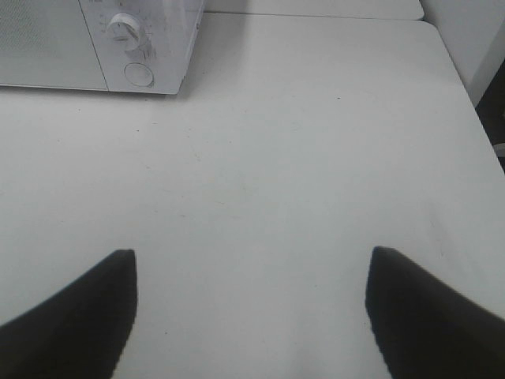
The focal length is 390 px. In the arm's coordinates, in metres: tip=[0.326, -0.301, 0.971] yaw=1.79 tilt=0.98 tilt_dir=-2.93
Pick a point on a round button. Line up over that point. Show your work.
Round button: at (139, 74)
Going straight down, the gripper lands: below the image
Offset right in the image ≈ -0.133 m
Offset up in the image ≈ 0.348 m
Image right, in the arm's axes = (cos(yaw), sin(yaw)) = (cos(1.79), sin(1.79)) = (-0.217, 0.976)
Image up, in the arm's axes = (-sin(yaw), cos(yaw)) = (-0.976, -0.217)
Move = offset right × image right + offset up × image up = -0.133 × (-0.217, 0.976) + 0.348 × (-0.976, -0.217) = (-0.311, -0.205) m
Goal = tip + move = (0.326, -0.301) + (-0.311, -0.205) = (0.015, -0.506) m
Length of the move = √((-0.311)² + (-0.205)²) = 0.372 m
Lined up before moving (within 0.02 m)? 0.372 ≥ 0.02, so no
